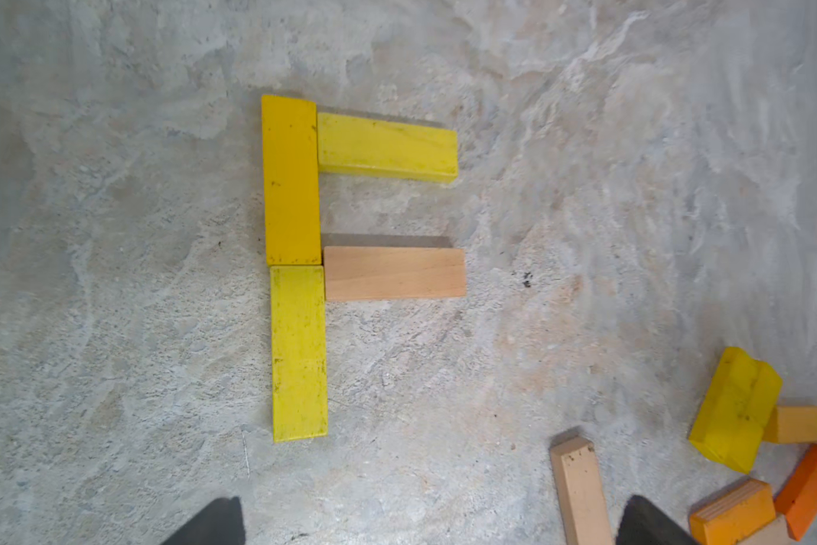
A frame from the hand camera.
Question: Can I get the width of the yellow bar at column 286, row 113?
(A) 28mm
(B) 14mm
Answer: A

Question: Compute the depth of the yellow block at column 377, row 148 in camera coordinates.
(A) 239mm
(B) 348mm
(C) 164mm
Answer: A

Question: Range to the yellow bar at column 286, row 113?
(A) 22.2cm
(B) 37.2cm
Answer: A

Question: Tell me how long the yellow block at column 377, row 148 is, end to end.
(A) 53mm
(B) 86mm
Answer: B

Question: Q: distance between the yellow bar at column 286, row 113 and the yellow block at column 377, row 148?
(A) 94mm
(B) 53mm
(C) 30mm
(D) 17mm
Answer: B

